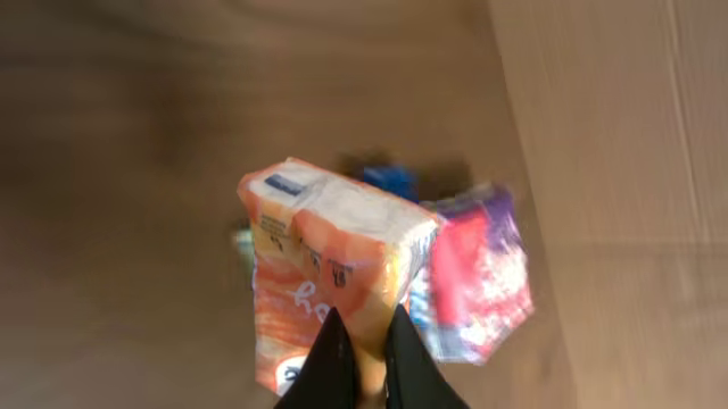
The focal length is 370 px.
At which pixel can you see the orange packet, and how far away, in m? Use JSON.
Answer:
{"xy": [330, 273], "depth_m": 0.083}

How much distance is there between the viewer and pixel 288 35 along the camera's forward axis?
0.869 feet

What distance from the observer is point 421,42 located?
381mm

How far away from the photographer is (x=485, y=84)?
0.464m

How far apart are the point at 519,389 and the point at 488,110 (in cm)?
34.3

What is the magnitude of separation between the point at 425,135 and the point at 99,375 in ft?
1.014

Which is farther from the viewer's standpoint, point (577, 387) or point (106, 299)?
point (577, 387)

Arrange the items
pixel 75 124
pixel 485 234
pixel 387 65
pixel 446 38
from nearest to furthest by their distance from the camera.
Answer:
1. pixel 75 124
2. pixel 485 234
3. pixel 387 65
4. pixel 446 38

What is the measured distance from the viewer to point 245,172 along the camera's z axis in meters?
0.230

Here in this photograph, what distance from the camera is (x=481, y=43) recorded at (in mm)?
471

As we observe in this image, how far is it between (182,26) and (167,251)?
0.130 m

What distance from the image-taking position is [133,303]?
18.2cm

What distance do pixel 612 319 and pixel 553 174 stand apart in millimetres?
207

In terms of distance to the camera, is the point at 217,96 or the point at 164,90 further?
the point at 217,96

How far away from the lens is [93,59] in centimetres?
18.1

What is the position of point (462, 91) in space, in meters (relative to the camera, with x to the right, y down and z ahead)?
(0.118, -0.129, 0.426)

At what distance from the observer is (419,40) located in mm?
378

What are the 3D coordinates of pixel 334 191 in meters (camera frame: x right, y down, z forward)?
(-0.007, -0.003, 0.096)
